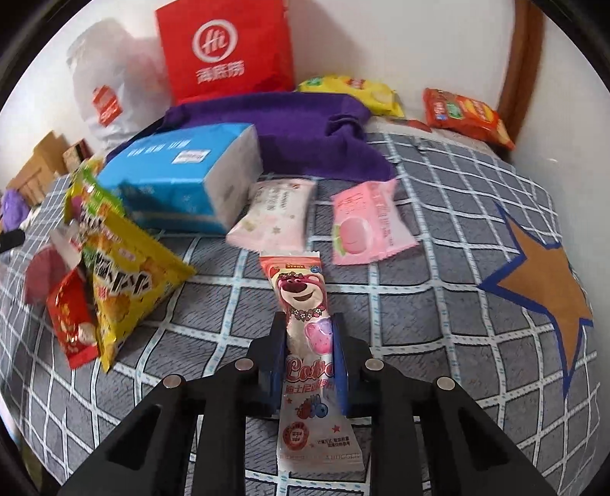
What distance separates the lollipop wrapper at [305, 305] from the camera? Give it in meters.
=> approx. 0.114 m
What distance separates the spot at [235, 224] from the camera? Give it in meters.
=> approx. 0.161 m
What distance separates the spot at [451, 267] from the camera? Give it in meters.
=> approx. 0.139 m
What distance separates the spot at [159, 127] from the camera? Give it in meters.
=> approx. 0.319 m
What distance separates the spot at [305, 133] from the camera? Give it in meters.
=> approx. 0.265 m
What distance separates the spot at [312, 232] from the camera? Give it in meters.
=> approx. 0.167 m
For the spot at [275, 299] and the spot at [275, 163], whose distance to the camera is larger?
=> the spot at [275, 163]
